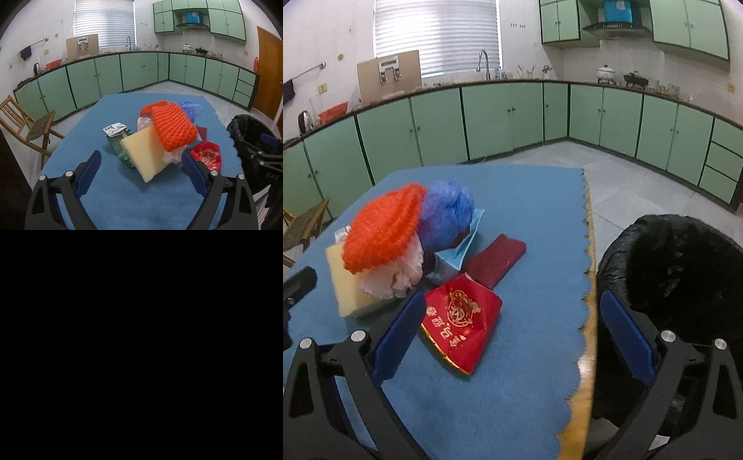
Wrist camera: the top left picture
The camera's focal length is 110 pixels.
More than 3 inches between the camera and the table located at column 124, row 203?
Yes
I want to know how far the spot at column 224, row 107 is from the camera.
143.3 centimeters
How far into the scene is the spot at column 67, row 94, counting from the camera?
125.8 centimeters
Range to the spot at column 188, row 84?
222.8 centimeters
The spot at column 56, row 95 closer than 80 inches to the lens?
Yes
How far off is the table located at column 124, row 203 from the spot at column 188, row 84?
254.4 centimeters
